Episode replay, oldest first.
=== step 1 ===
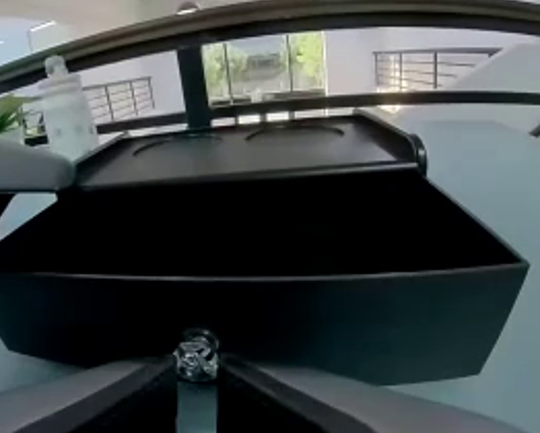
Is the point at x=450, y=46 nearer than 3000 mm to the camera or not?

No

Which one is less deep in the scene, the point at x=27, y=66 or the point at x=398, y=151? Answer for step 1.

The point at x=398, y=151

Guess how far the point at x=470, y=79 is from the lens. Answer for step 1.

1975 mm

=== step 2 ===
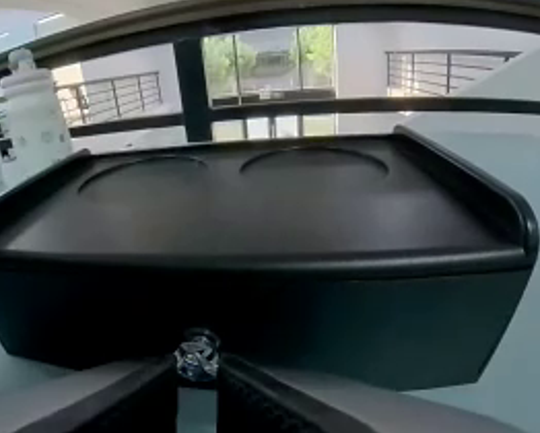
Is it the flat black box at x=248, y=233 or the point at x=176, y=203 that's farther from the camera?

The point at x=176, y=203

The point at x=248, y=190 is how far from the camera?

155 mm

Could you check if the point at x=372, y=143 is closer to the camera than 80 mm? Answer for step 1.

No

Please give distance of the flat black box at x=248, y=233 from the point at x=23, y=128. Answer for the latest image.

357 mm

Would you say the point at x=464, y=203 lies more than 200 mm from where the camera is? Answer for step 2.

No

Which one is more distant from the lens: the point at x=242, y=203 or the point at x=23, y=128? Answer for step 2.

The point at x=23, y=128

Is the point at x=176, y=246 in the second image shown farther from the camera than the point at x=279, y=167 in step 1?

No

